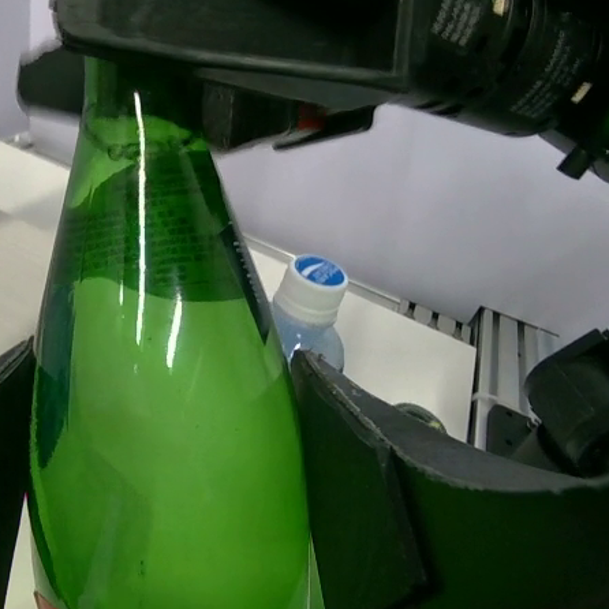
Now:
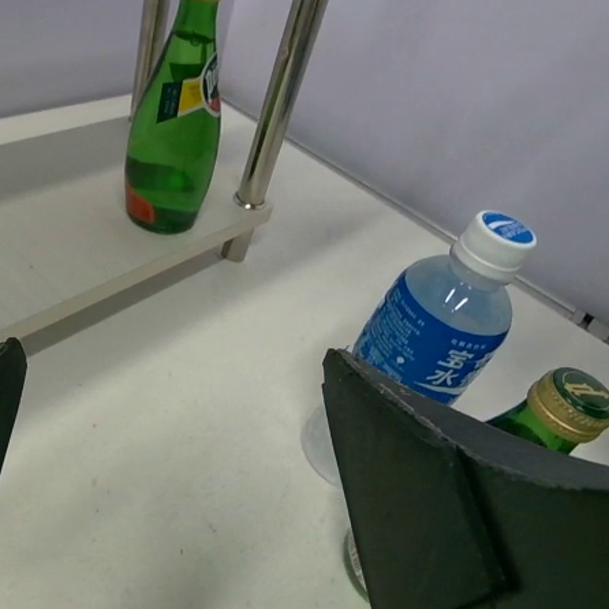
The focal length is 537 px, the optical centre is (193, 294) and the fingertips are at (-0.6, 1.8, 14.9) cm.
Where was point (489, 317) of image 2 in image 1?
[326, 351]
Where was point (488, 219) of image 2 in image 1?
[300, 265]
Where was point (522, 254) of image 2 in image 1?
[337, 296]
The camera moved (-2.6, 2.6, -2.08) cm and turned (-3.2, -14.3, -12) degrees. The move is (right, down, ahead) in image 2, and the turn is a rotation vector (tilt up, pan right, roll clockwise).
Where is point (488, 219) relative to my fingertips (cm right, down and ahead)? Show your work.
In image 1: (300, 265)
Lens distortion: small
Corrected for the turn = (300, 265) rotated by (3.2, 14.3, 12) degrees = (457, 271)
Disparity in y = 271 - 219 = 52 px
Pixels from centre = 271 - 294 = -23 px
Depth = (focal length * move down - pixels from centre * move ahead) / disparity = (537 * 2.6 - (-23) * (-2.08)) / 52 = (1396.2 - 47.84) / 52 = 1348.36 / 52 = 25.9 cm
Right of the camera ≈ 14.4 cm
Down from the camera ≈ -3.7 cm
Offset = (right, down, depth) - fingertips = (14.4, -3.7, 25.9) - (-0.6, 1.8, 14.9) = (15.0, -5.5, 11.0) cm
Between the fingers? no
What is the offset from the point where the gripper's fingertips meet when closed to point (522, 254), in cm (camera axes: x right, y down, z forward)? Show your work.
In image 1: (337, 296)
Lens distortion: small
Corrected for the turn = (337, 296) rotated by (3.2, 14.3, 12) degrees = (493, 313)
Disparity in y = 313 - 254 = 59 px
Pixels from centre = 313 - 294 = 19 px
Depth = (focal length * move down - pixels from centre * move ahead) / disparity = (537 * 2.6 - 19 * (-2.08)) / 59 = (1396.2 - (-39.52)) / 59 = 1435.72 / 59 = 24.3 cm
Right of the camera ≈ 15.1 cm
Down from the camera ≈ -1.8 cm
Offset = (right, down, depth) - fingertips = (15.1, -1.8, 24.3) - (-0.6, 1.8, 14.9) = (15.7, -3.6, 9.4) cm
Between the fingers? no
